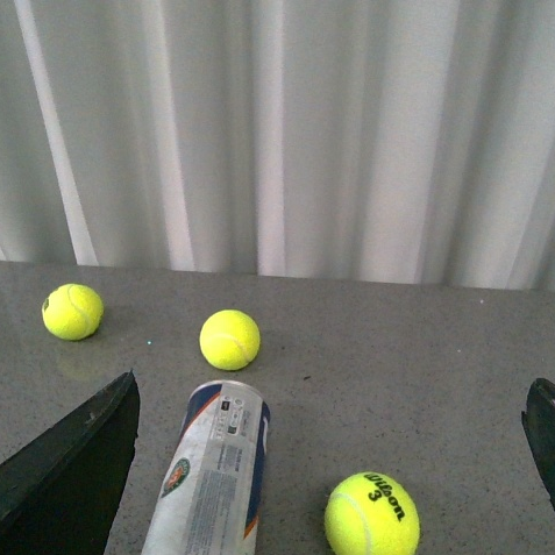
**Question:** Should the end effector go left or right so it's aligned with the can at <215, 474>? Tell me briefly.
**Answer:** Left, I think.

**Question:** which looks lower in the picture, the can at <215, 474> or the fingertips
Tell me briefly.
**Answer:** The can at <215, 474> is lower in the picture.

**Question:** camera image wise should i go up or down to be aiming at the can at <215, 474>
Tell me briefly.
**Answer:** It's down.

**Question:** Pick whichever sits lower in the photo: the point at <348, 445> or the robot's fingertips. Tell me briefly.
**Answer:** In the photo, the point at <348, 445> appears lower than the robot's fingertips.

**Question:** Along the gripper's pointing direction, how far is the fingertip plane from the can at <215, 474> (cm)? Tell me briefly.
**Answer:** 13.6 centimetres forward.

